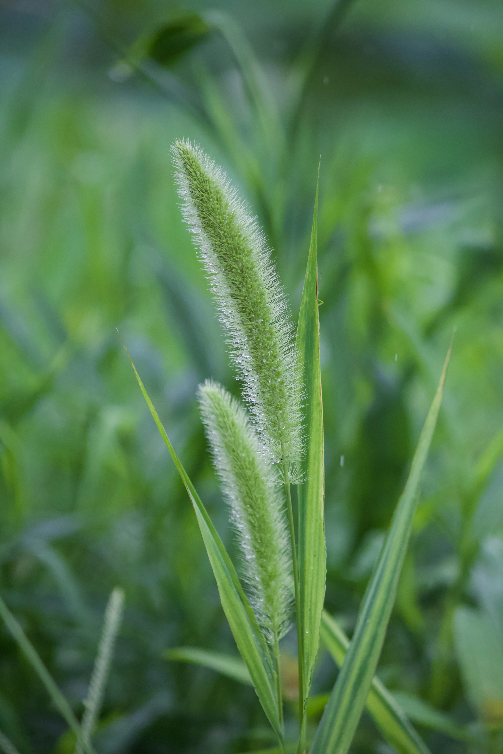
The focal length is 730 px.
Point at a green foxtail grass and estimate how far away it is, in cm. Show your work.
Pixel: (251, 507)
Endpoints: (215, 383), (283, 634)
Size in pixels = sqrt((283 - 215)^2 + (634 - 383)^2) = 260 px
Actual size: about 6.6 cm
Distance = focal length * actual size / size in pixels = 730 * 6.6 / 260 = 18.5 cm
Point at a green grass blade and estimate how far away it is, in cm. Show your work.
Pixel: (310, 469)
Endpoints: (307, 695), (318, 167)
Size in pixels = sqrt((318 - 307)^2 + (695 - 167)^2) = 528 px
Actual size: about 13.6 cm
Distance = focal length * actual size / size in pixels = 730 * 13.6 / 528 = 18.8 cm
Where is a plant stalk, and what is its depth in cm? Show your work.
Pixel: (297, 590)
Endpoints: (281, 447), (301, 730)
Size in pixels = sqrt((301 - 281)^2 + (730 - 447)^2) = 284 px
Actual size: about 7.1 cm
Distance = focal length * actual size / size in pixels = 730 * 7.1 / 284 = 18.2 cm
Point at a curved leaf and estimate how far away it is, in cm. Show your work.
Pixel: (230, 593)
Endpoints: (124, 346), (281, 738)
Size in pixels = sqrt((281 - 124)^2 + (738 - 346)^2) = 422 px
Actual size: about 11.0 cm
Distance = focal length * actual size / size in pixels = 730 * 11.0 / 422 = 19.0 cm
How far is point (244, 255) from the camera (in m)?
0.17
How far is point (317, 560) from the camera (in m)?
0.19
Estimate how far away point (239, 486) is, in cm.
18.0
